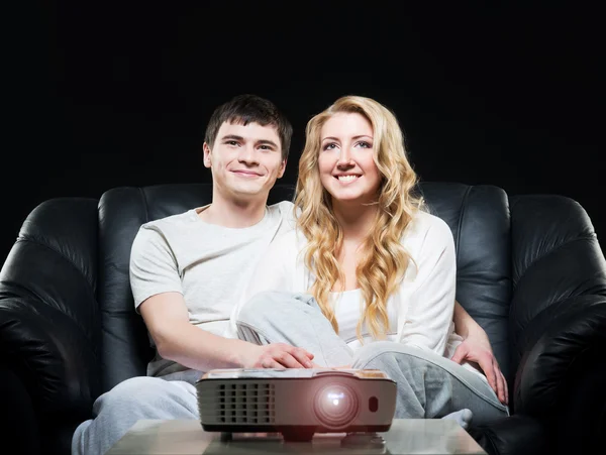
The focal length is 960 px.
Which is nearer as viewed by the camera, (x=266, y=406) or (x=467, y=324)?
(x=266, y=406)

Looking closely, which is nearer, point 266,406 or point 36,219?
point 266,406

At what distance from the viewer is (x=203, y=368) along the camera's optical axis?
8.21 feet

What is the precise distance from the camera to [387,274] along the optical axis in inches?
103

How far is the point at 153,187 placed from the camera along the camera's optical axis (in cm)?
323

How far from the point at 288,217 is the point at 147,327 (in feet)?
1.90

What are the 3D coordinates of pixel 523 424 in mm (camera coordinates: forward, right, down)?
(2250, 520, 464)

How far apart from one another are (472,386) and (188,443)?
920mm

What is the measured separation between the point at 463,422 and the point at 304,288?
0.77 metres

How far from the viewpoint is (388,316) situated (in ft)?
8.42

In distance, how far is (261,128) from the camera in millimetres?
2859

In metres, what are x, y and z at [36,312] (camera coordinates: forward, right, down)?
(2.55, -0.71, 0.23)

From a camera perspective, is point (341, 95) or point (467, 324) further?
point (341, 95)

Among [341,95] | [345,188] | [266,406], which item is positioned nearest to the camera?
[266,406]

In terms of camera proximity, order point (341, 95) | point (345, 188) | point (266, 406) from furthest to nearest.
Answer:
point (341, 95), point (345, 188), point (266, 406)

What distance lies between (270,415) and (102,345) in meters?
1.53

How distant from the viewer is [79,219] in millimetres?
3076

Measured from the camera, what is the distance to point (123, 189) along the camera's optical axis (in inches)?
126

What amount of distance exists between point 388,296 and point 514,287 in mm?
582

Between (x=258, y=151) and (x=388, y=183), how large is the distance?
41 centimetres

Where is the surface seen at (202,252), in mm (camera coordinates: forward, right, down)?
(2803, -295, 74)

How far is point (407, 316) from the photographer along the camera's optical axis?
8.27 ft

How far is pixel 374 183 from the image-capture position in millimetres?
2732
